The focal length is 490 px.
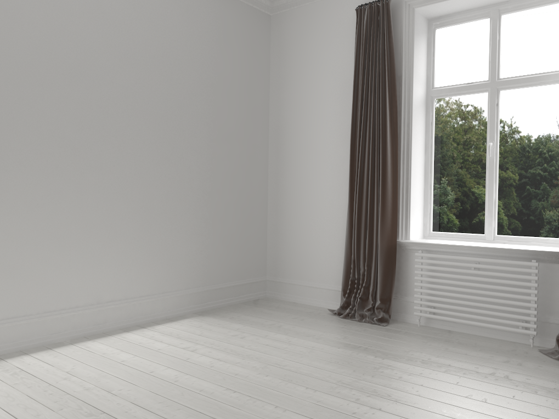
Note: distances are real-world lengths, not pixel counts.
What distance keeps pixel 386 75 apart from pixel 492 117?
918 mm

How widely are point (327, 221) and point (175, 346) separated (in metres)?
1.91

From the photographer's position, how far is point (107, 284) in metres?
3.61

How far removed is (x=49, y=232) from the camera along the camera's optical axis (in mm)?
3266

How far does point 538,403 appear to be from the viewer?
2.42m

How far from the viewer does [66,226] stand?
336 cm

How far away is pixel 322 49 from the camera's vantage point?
4.59 meters

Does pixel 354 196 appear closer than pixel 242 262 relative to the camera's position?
Yes

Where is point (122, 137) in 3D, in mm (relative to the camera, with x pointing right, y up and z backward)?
(-1186, 545, -3679)

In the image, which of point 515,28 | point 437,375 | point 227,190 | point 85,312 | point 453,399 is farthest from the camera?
point 227,190

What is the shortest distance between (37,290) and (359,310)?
246cm

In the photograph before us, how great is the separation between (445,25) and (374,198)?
63.8 inches

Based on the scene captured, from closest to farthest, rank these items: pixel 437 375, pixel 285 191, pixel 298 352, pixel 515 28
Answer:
pixel 437 375 → pixel 298 352 → pixel 515 28 → pixel 285 191

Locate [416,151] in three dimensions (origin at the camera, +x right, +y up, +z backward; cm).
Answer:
(116, 50, -413)

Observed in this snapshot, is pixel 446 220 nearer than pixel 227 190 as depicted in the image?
Yes

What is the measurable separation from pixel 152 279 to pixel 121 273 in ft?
0.98

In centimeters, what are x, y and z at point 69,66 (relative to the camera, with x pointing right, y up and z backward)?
(-144, 99, -335)

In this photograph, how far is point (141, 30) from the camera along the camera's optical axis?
12.4ft

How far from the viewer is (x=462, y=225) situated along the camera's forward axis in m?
4.12

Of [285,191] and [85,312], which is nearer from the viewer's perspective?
[85,312]

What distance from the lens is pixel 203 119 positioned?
431 centimetres

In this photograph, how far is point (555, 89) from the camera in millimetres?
3679

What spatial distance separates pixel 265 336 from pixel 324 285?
117 cm
